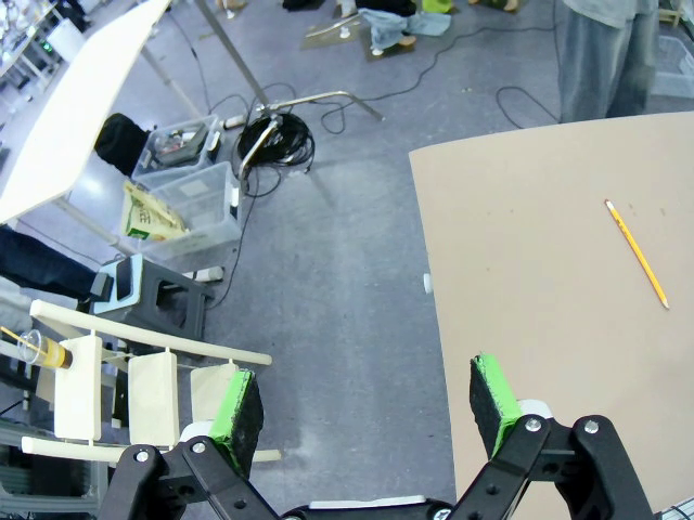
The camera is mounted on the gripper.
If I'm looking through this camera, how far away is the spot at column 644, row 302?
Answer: 41 cm
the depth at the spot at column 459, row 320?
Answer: 48 cm
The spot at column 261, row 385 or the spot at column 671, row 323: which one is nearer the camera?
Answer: the spot at column 671, row 323
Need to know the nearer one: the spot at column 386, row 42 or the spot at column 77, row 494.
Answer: the spot at column 77, row 494
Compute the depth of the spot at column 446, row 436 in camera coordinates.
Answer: 121 cm
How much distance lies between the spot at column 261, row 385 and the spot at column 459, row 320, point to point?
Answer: 116 cm
